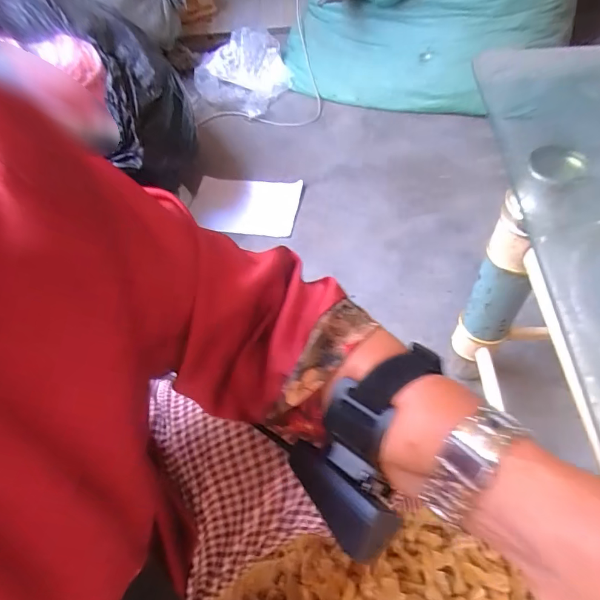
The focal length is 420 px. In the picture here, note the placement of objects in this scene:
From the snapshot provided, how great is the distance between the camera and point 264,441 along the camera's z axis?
0.32 meters

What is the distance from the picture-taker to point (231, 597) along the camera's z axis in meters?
0.47

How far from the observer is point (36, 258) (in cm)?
15.3

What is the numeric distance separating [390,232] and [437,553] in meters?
0.70

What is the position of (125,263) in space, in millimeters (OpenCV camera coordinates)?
(-75, -16, 182)

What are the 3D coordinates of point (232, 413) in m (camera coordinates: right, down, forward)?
(-0.044, 0.074, 0.277)

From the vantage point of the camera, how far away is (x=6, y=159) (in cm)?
13.7

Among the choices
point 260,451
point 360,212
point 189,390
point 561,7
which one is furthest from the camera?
point 561,7

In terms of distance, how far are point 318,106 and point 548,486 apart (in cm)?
138.2

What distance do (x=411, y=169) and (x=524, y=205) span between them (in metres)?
0.72

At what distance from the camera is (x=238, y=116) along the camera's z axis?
1.33 metres

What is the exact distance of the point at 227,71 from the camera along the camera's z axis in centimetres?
138.3

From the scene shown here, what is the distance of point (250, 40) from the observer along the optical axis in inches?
52.62

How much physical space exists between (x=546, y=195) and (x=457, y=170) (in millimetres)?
752

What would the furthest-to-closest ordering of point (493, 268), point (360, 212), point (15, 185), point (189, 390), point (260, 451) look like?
point (360, 212), point (493, 268), point (260, 451), point (189, 390), point (15, 185)

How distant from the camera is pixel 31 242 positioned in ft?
0.49

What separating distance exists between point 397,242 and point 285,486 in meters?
0.80

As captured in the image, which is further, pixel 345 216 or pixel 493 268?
pixel 345 216

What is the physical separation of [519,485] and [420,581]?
0.43m

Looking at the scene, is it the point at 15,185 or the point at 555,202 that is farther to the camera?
the point at 555,202

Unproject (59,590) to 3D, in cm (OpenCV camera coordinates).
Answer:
(-10.0, 12.0, 17.4)

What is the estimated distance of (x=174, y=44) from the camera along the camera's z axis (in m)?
1.41

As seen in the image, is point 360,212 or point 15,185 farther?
point 360,212
